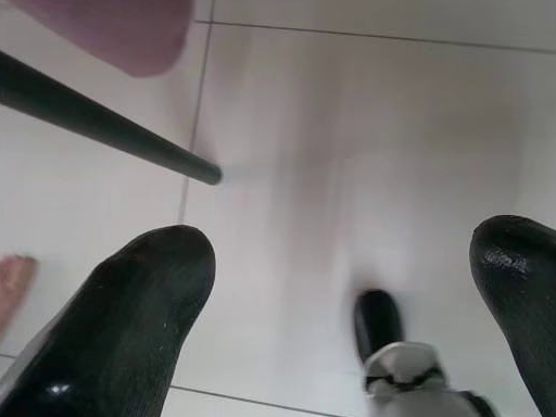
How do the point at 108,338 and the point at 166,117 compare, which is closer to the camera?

point at 108,338

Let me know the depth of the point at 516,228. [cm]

8.5

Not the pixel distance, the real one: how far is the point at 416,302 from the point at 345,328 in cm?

11.4

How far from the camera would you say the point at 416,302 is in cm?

65.1

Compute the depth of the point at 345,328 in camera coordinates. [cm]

66.7

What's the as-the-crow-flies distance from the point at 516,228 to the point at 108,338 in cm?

7.6

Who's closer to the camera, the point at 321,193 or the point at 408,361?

point at 408,361

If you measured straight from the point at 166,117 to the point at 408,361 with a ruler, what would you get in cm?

56.5

